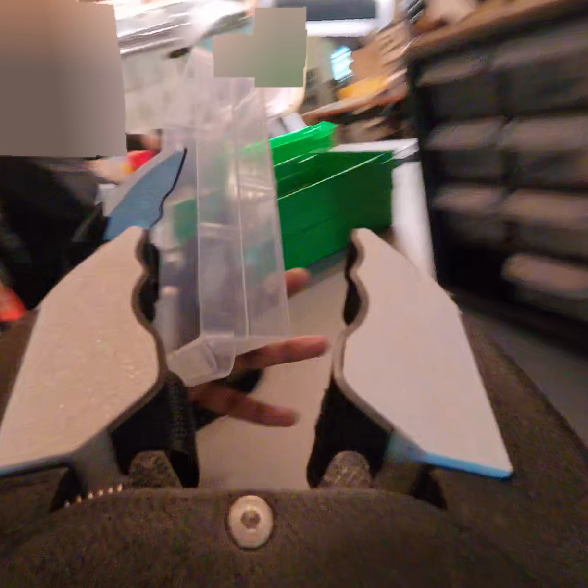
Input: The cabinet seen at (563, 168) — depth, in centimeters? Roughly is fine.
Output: The cabinet seen at (563, 168) sits about 24 centimeters away.
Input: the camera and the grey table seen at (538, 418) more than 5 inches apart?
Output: No
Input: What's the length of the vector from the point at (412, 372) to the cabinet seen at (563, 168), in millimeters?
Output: Just about 229 millimeters.
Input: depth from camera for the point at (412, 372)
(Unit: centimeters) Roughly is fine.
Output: 8 centimeters.
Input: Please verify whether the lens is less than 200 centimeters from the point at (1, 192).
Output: Yes
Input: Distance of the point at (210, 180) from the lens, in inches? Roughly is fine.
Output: Estimated at 6 inches.
